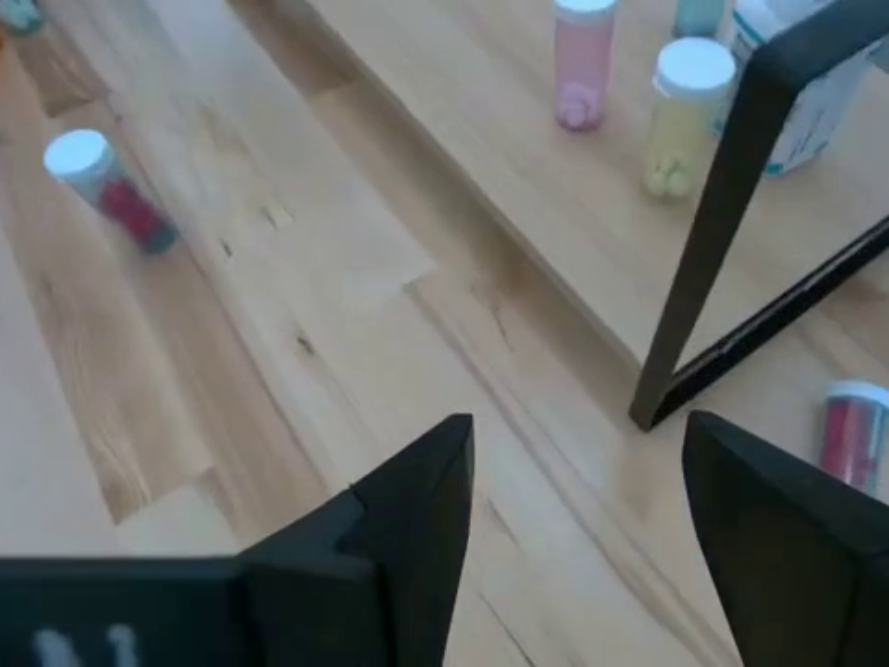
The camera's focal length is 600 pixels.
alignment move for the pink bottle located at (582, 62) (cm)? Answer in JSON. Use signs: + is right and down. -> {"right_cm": 1.3, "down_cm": -7.5}
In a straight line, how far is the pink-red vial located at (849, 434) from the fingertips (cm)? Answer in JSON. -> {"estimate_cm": 17.4}
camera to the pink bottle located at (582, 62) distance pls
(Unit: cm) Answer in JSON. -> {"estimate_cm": 24.5}
